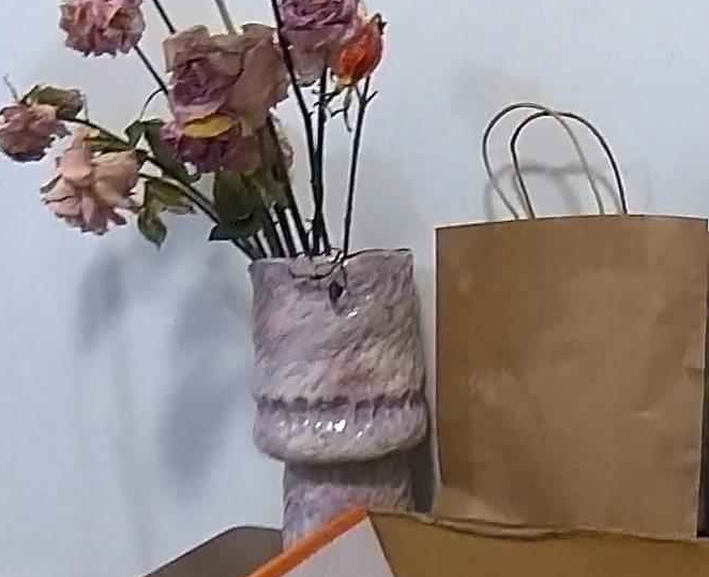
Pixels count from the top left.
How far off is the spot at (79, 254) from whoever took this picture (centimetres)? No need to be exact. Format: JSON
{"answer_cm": 86}
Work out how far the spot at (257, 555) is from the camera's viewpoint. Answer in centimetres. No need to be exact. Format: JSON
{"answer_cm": 64}
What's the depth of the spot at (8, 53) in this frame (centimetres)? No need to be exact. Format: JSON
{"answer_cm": 93}
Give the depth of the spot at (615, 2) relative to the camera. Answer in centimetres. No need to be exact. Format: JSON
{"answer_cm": 57}
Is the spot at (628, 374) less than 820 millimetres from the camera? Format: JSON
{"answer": true}
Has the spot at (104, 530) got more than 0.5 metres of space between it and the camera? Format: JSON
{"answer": true}
